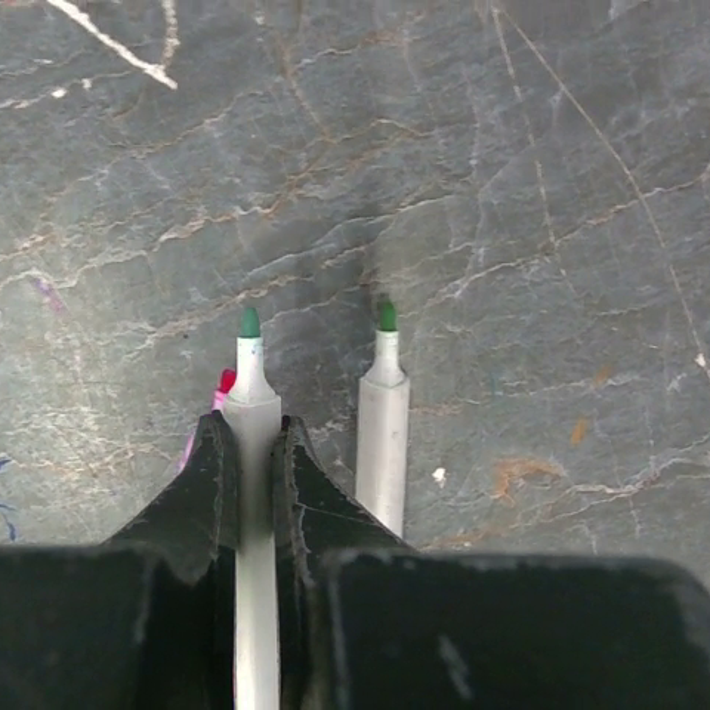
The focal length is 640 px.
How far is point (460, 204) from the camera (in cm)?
15.5
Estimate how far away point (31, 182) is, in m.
0.16
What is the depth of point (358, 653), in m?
0.03
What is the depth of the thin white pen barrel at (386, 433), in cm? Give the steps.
Real size ≈ 1.3 cm
Edge pixels: (358, 432), (407, 434)
Size in the image = √((407 - 358)² + (434 - 432)²) = 49 px
Depth = focal length × real size / size in the image = 640 × 1.3 / 49 = 17.0 cm
